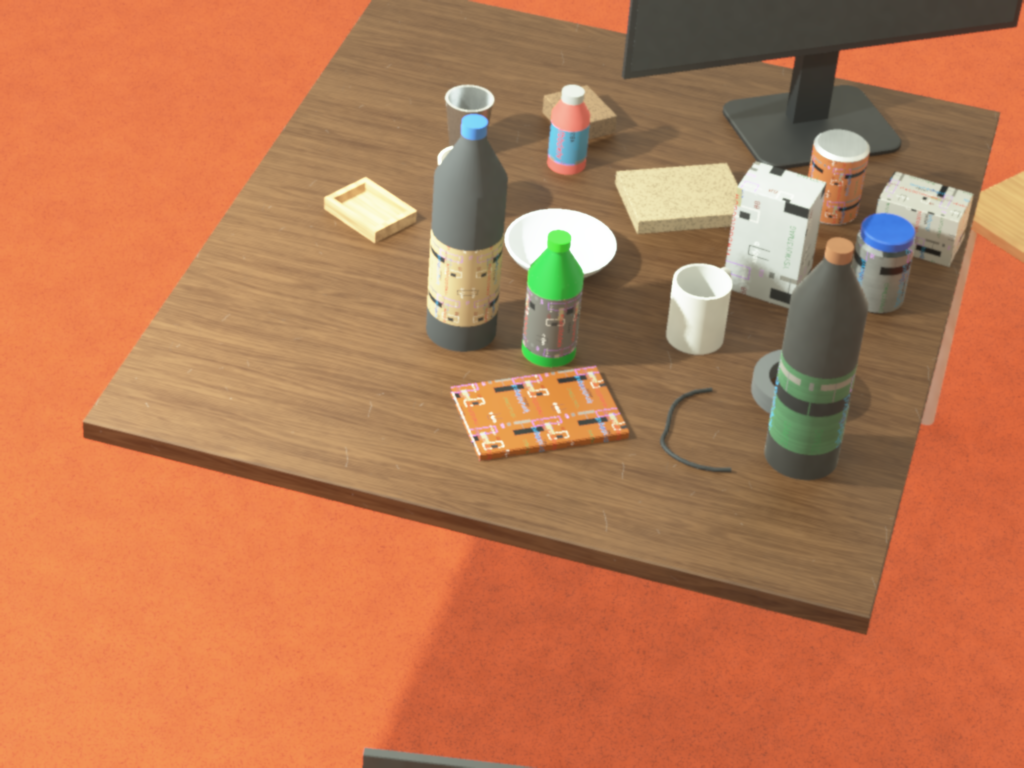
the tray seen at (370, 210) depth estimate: 3.2 meters
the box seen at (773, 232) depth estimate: 3.1 meters
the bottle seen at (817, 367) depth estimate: 2.7 meters
